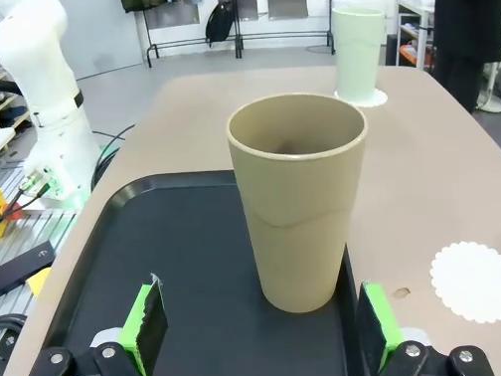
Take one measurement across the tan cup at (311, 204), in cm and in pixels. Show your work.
Real size ≈ 7.1 cm
Endpoints: (240, 194), (351, 210)
Apparent size = √((351 - 240)² + (210 - 194)²) = 112 px
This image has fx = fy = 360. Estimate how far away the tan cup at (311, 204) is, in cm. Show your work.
Depth = focal length · real size / apparent size = 360 · 7.1 / 112 = 22.8 cm
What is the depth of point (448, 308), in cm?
27.1
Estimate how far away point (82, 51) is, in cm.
361.5
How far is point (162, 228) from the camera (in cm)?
38.3
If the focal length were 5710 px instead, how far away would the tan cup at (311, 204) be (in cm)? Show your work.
Depth = focal length · real size / apparent size = 5710 · 7.1 / 112 = 362.0 cm
